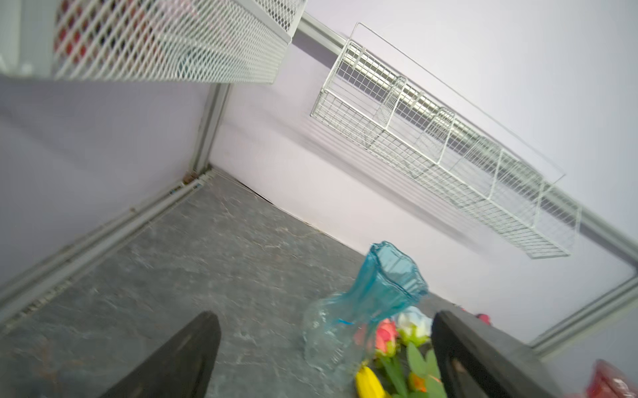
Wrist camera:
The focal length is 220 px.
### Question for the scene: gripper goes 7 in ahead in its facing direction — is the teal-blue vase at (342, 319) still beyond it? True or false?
false

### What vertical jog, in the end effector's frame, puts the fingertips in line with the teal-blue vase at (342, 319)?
Shift 7.5 in down.

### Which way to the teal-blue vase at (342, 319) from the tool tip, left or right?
Confirmed: right.

